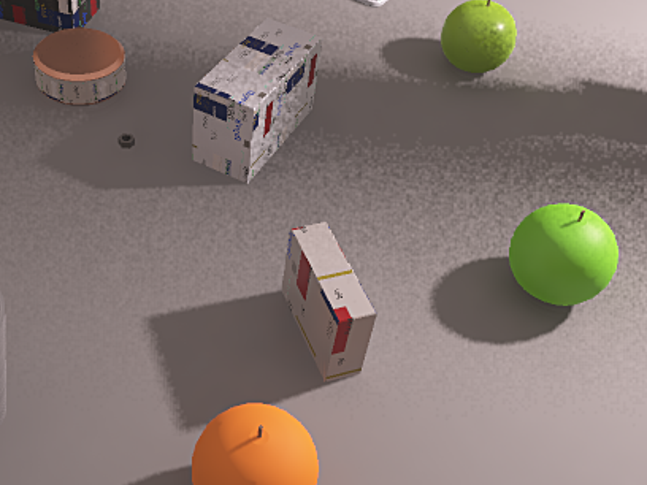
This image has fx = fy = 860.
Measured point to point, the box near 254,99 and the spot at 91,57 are 8 inches apart.
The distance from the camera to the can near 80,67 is 31 inches.
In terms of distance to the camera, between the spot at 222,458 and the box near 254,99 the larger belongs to the box near 254,99.
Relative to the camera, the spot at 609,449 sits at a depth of 24 inches.
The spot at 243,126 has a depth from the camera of 28 inches.
